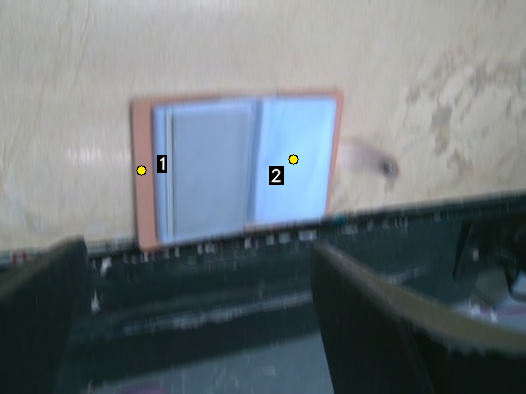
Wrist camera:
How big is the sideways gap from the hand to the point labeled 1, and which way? 4.1 cm left.
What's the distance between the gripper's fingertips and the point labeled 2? 16.7 cm.
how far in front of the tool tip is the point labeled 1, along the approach 9.8 cm.
